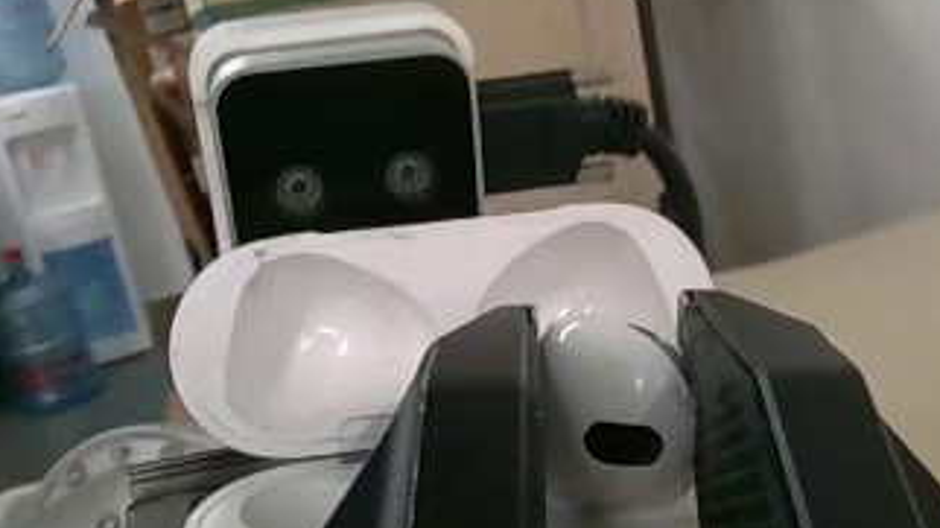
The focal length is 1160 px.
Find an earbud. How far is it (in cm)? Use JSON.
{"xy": [611, 412], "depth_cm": 9.2}
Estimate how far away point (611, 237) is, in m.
0.120
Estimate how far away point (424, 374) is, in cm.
8.0
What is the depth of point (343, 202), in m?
0.195
